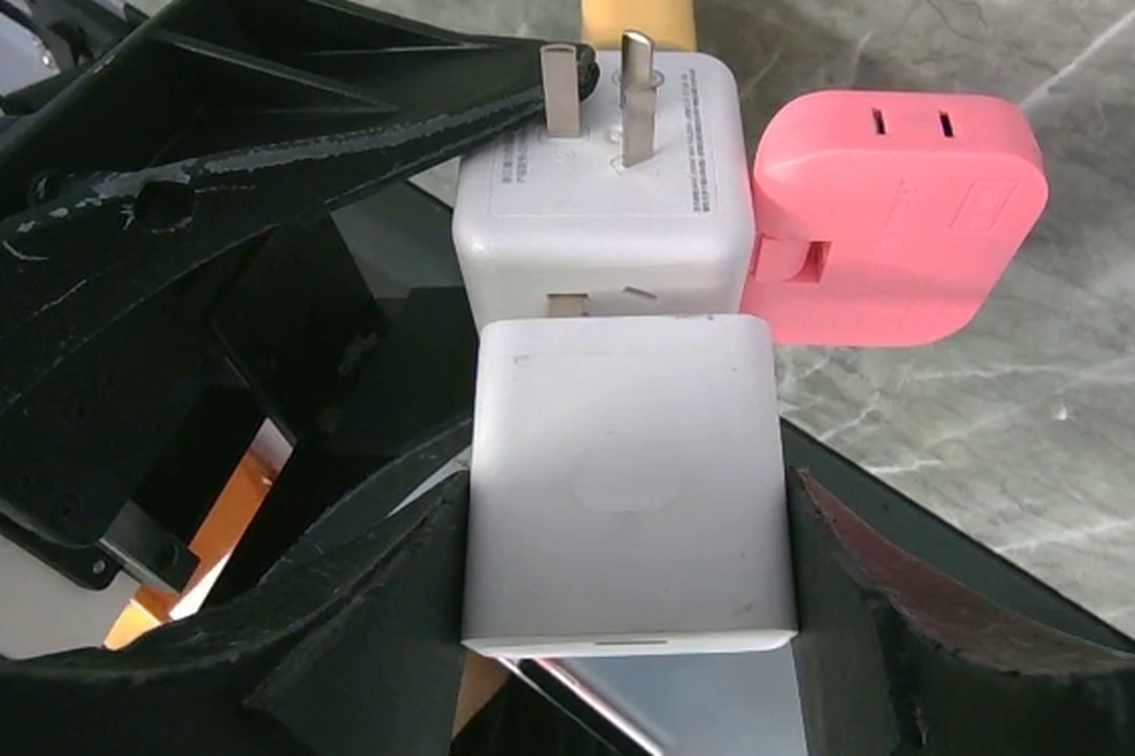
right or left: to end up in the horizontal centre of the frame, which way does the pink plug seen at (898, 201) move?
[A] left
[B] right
[A]

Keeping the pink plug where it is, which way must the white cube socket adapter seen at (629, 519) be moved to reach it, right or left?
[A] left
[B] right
[B]

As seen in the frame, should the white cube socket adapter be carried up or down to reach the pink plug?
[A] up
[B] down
[A]

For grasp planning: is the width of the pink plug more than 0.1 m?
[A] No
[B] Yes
[A]

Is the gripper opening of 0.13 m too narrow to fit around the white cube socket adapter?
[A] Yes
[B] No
[B]

